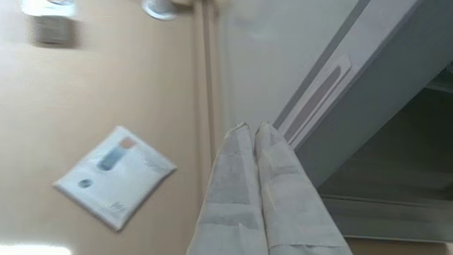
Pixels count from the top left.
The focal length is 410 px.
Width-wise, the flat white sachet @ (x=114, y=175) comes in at 12.7 centimeters.
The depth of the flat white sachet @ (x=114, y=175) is 54.5 centimeters.
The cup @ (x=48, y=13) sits 59.3 centimeters from the camera.
